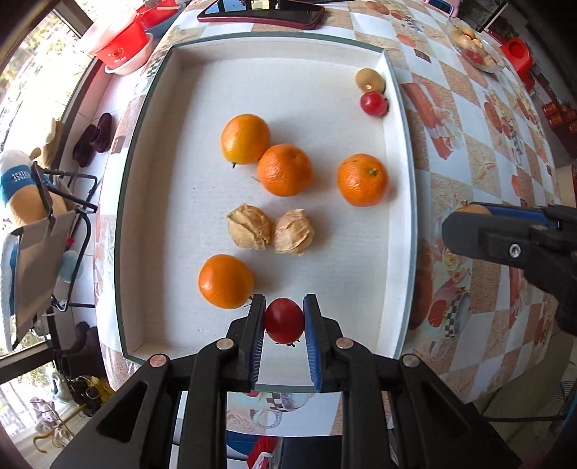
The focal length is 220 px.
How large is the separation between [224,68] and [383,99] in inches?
6.24

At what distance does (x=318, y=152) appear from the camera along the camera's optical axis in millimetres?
167

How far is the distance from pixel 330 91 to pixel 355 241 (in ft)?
0.472

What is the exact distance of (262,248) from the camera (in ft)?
0.495

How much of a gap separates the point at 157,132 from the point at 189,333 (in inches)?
7.15

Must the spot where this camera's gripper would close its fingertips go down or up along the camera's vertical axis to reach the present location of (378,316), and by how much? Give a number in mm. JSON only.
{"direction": "down", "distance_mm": 23}

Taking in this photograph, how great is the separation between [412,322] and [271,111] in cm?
22.7

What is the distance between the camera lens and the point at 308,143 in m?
0.167

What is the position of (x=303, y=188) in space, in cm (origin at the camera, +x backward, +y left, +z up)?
(-14.5, -1.3, 3.9)

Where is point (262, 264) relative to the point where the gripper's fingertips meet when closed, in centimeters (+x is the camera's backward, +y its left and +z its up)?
(-3.4, 1.5, 2.1)

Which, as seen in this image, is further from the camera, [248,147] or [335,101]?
[335,101]

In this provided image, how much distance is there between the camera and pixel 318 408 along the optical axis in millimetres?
165

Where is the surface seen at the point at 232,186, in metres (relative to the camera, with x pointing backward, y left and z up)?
(-0.165, 0.039, 0.046)

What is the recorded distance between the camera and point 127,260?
150 mm

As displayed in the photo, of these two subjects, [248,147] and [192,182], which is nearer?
[248,147]

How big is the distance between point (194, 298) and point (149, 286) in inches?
1.74

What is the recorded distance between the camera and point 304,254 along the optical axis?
0.166 m

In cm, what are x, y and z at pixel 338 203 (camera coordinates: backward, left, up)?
(-16.7, -4.3, 3.4)

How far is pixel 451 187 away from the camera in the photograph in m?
0.171

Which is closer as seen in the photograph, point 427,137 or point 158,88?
point 158,88

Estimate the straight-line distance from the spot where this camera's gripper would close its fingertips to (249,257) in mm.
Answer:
50

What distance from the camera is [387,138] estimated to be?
0.162 meters

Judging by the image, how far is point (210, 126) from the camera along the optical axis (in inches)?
6.53

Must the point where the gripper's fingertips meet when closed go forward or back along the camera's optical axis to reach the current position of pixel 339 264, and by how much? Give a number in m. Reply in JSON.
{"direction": "forward", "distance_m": 0.036}

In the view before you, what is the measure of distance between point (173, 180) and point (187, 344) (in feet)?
0.457
